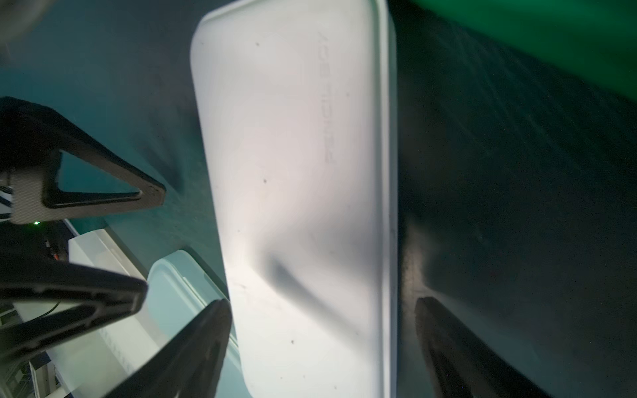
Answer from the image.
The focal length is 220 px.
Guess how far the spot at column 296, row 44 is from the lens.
0.074 m from the camera.
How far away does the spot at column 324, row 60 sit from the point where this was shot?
0.071 m.
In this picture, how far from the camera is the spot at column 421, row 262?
Around 0.105 m.
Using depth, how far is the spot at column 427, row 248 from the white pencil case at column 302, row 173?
Best guess: 0.066 m.
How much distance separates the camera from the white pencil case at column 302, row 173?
Estimated at 0.085 m.
